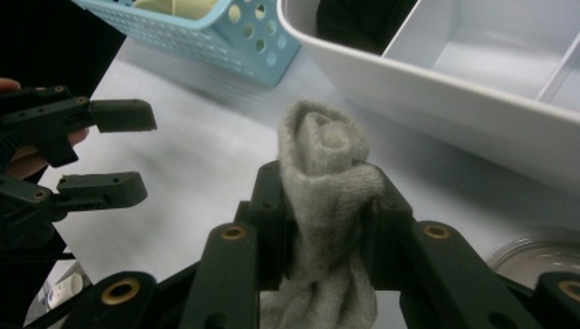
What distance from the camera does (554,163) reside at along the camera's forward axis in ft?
0.355

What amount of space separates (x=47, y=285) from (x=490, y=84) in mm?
2022

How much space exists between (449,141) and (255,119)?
0.458ft

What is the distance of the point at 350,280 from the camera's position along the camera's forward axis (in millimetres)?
87

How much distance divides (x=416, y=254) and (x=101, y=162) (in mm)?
354

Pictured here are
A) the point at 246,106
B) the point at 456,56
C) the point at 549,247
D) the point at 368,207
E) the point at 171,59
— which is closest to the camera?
the point at 368,207

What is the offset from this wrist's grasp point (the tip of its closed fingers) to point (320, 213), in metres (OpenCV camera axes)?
(-0.001, 0.006, -0.036)

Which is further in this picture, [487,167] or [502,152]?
[487,167]

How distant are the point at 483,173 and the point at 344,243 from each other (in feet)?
0.355

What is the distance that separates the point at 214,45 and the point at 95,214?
22.2cm

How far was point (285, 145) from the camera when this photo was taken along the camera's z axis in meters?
0.086

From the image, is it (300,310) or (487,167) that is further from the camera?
(487,167)

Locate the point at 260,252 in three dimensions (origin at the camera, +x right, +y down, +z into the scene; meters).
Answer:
(-0.007, 0.022, 0.074)

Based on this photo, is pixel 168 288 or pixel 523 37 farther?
pixel 523 37

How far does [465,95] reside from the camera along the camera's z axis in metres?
0.097

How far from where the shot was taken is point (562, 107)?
0.143 metres

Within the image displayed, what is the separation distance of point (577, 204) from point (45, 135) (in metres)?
0.295

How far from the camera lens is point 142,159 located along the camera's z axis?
293 mm

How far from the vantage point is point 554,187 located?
0.438 feet

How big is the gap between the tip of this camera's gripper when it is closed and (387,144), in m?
0.085

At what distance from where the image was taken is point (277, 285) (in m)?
0.076

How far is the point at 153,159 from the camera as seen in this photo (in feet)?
0.934

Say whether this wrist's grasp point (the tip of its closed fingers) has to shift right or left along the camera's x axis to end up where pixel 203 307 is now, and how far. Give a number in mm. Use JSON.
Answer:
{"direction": "left", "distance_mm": 23}

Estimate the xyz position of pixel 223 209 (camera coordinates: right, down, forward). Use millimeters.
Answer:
(-50, 33, 225)

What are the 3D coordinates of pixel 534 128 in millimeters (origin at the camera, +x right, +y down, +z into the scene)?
(75, -11, 91)

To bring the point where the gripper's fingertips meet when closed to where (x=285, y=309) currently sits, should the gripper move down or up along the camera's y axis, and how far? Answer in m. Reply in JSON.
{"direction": "down", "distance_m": 0.036}

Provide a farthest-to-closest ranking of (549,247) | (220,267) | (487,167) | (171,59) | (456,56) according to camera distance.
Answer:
(171,59) → (456,56) → (487,167) → (549,247) → (220,267)
